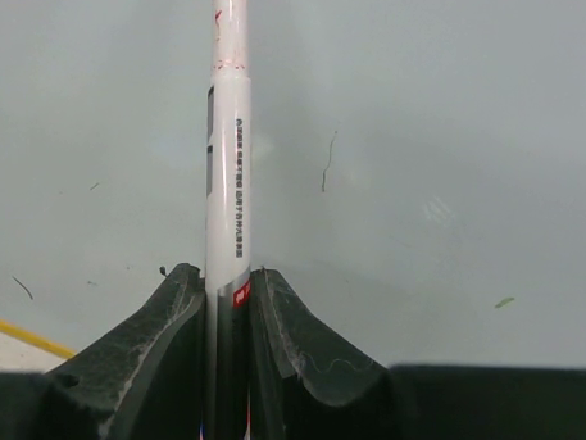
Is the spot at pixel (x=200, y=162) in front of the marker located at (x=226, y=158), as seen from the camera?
No
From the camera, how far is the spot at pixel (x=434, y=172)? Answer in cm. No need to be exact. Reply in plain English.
The range from the camera to the spot at pixel (x=434, y=172) is 17 cm.
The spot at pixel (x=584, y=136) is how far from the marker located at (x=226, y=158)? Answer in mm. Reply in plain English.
A straight line from the marker located at (x=226, y=158) to the spot at pixel (x=584, y=136) would be 103 mm long.
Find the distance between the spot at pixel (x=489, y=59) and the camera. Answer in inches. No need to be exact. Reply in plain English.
From the viewpoint of this photo, the spot at pixel (x=489, y=59) is 6 in away.
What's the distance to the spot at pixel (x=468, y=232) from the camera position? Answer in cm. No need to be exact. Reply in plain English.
Looking through the camera, the spot at pixel (x=468, y=232) is about 18 cm away.
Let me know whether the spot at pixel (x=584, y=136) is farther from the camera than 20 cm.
No
